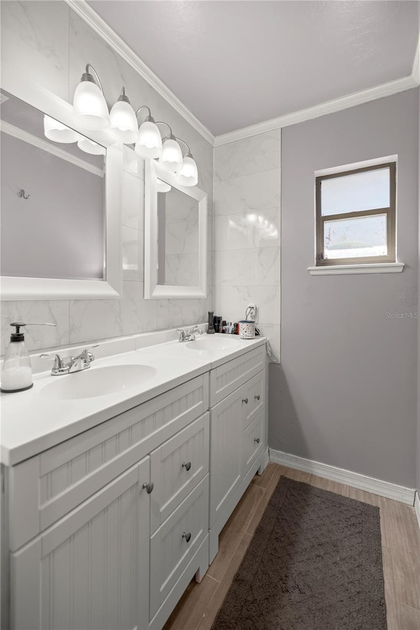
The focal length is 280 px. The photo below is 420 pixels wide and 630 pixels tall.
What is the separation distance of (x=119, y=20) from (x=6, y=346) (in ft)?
5.08

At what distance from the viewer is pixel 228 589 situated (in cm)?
118

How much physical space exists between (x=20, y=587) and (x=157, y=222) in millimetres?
1560

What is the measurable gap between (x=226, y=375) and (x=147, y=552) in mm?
737

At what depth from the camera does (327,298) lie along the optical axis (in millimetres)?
1913

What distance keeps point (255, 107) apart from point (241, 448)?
7.26ft

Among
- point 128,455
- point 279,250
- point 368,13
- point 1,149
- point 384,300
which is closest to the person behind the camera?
point 128,455

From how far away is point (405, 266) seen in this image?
66.4 inches

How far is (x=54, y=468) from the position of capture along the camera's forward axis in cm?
62

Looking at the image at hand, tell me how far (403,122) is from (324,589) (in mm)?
2463

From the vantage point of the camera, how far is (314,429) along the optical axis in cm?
199

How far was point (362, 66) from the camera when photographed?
5.21ft

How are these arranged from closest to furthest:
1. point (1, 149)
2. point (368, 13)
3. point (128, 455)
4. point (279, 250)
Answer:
1. point (128, 455)
2. point (1, 149)
3. point (368, 13)
4. point (279, 250)

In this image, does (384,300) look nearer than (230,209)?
Yes

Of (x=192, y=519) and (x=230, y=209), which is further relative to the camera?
(x=230, y=209)

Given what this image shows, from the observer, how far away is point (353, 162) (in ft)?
6.02

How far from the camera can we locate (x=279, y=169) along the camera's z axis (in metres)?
2.07

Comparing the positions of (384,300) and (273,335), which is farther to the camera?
(273,335)

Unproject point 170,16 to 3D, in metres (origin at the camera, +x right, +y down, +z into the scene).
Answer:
(-0.18, -1.37, 1.30)

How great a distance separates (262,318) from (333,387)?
68 cm

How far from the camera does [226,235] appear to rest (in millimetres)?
2281

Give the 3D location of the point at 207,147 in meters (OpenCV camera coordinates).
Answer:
(-0.02, -1.34, 2.26)

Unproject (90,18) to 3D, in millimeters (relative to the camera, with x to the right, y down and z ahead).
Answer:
(-539, -1340, 1279)
